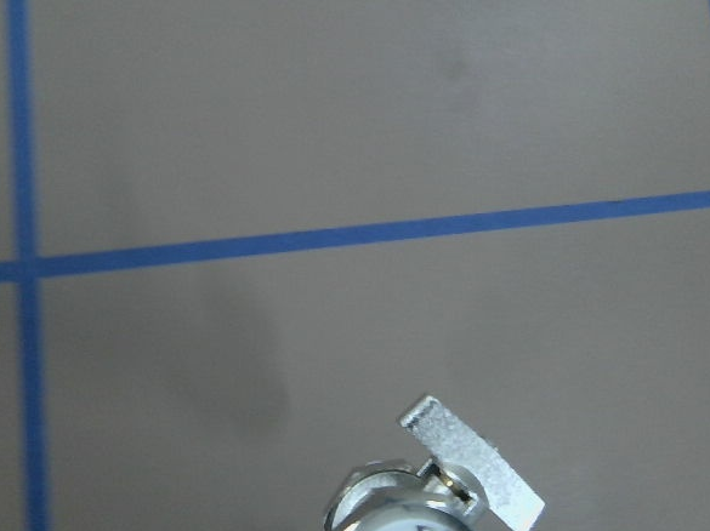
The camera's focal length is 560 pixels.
What's the depth to point 146,321? Tell me briefly. 11 inches from the camera.
Checking: how far is point 198,70 from my camera right now? Tell me briefly. Approximately 11 inches.
Can you tell how far point 498,23 is from the camera? Tell me briefly. Maybe 13 inches.
Estimate depth: point 506,457. Tell me briefly. Somewhere near 12 inches.
